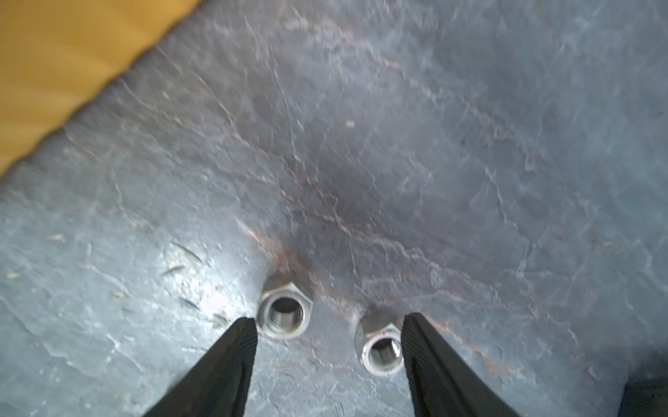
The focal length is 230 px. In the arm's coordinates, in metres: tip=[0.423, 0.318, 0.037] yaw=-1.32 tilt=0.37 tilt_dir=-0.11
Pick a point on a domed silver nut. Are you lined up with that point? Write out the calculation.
Domed silver nut: pixel (379, 327)
Where the gripper would land: (324, 305)
Gap right in the picture: about 0.025 m
Gap up in the picture: about -0.006 m
Picture right, in the arm's axes = (cos(yaw), sin(yaw)) = (cos(-1.32), sin(-1.32)) = (0.248, -0.969)
Picture up, in the arm's axes = (-sin(yaw), cos(yaw)) = (0.969, 0.248)
Move = gap right * picture right + gap up * picture up = 0.025 * (0.248, -0.969) + (-0.006) * (0.969, 0.248) = (0.000, -0.026) m
New position = tip + move = (0.423, 0.318) + (0.000, -0.026) = (0.423, 0.292) m
Distance to move = sqrt(0.000^2 + (-0.026)^2) = 0.026 m
Lined up (within 0.02 m)? 0.026 >= 0.02, so no
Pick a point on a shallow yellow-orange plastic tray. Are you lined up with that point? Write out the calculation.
Shallow yellow-orange plastic tray: pixel (70, 44)
Where the gripper would land: (324, 305)
Gap right in the picture: about -0.090 m
Gap up in the picture: about 0.104 m
Picture right, in the arm's axes = (cos(yaw), sin(yaw)) = (cos(-1.32), sin(-1.32)) = (0.248, -0.969)
Picture up, in the arm's axes = (-sin(yaw), cos(yaw)) = (0.969, 0.248)
Move = gap right * picture right + gap up * picture up = -0.090 * (0.248, -0.969) + 0.104 * (0.969, 0.248) = (0.078, 0.113) m
New position = tip + move = (0.423, 0.318) + (0.078, 0.113) = (0.501, 0.431) m
Distance to move = sqrt(0.078^2 + 0.113^2) = 0.137 m
Lined up (within 0.02 m)? 0.137 >= 0.02, so no
